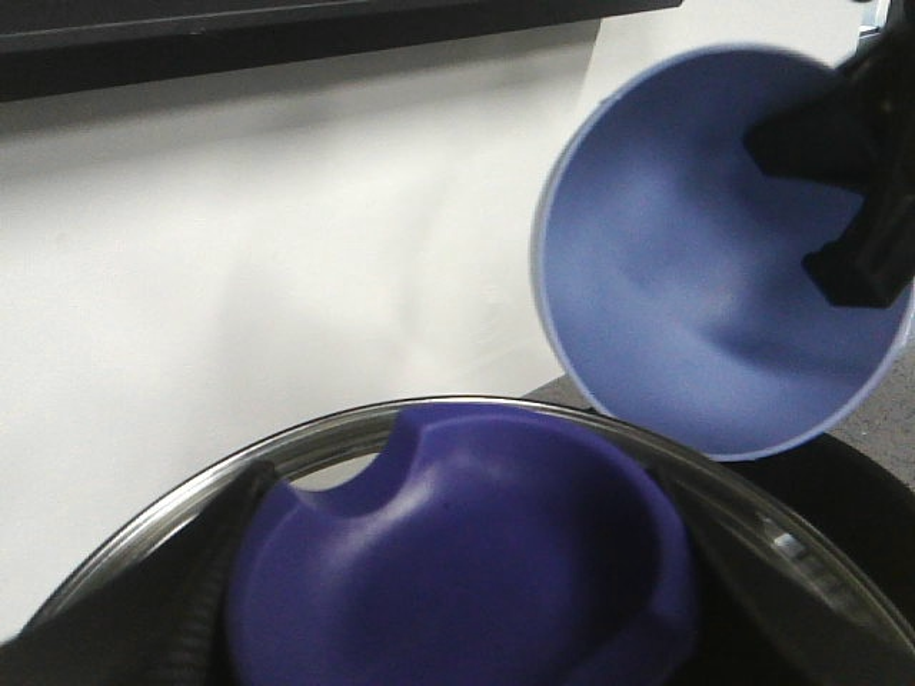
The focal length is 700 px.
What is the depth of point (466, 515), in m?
0.101
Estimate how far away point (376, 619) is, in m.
0.092
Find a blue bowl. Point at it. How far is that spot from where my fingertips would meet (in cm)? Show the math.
Where the fingertips would meet: pixel (456, 514), depth ≈ 11.6 cm
Blue bowl: pixel (688, 320), depth ≈ 32.0 cm
Ahead = object depth - fingertip depth = 32.0 - 11.6 = 20.4 cm
Right of the fingertips ≈ 10.4 cm
Down from the fingertips ≈ -3.0 cm
Straight-line distance = √(ahead² + right² + down²) = √(20.4² + 10.4² + (-3.0)²) = 23.1 cm
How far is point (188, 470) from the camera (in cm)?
43.3
